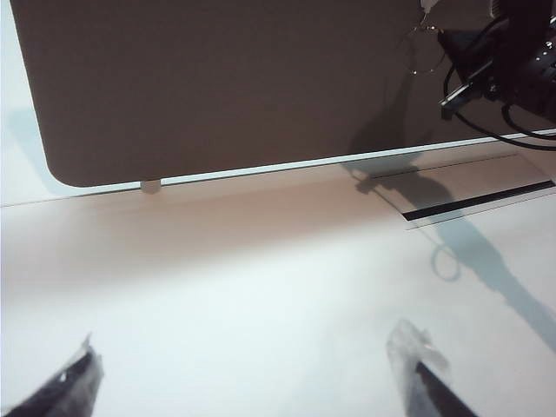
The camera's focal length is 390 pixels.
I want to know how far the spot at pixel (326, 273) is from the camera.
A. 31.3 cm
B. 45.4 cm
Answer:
B
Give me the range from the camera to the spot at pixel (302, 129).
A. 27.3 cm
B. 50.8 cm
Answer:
B
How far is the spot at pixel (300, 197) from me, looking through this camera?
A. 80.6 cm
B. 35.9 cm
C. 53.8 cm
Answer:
C
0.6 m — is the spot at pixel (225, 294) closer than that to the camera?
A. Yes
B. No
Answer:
A
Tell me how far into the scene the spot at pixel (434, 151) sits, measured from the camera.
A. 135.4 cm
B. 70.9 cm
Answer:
B
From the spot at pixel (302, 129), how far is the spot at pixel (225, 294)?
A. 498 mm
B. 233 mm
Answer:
B
